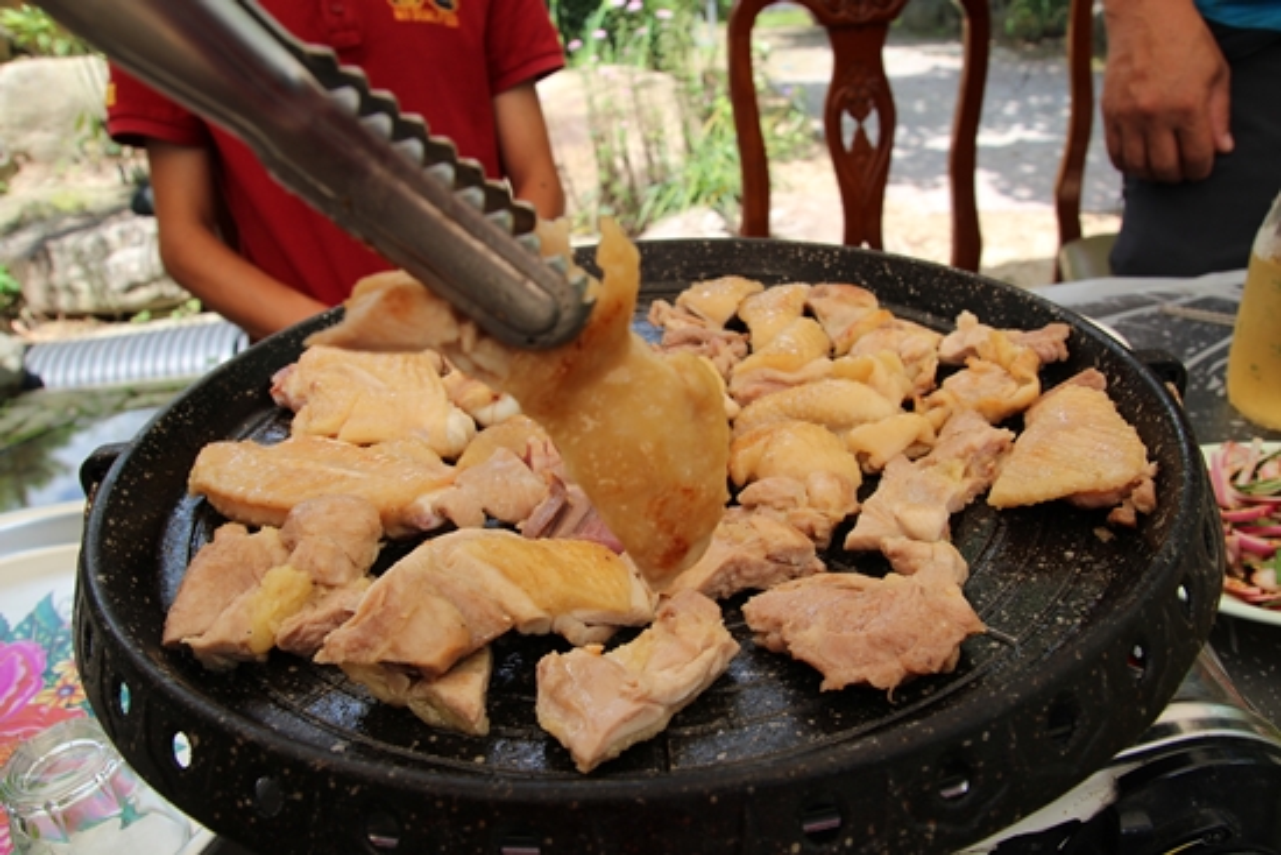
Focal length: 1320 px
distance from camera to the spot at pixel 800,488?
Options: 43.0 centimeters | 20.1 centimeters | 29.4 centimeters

43.0 centimeters

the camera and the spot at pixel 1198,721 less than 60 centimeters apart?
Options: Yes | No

Yes

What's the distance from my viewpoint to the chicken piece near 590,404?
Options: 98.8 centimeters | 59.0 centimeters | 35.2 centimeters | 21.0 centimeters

35.2 centimeters

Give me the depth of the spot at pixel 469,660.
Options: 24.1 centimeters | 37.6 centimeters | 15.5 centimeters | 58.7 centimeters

37.6 centimeters

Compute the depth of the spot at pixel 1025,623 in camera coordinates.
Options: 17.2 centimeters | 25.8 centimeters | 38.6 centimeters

38.6 centimeters

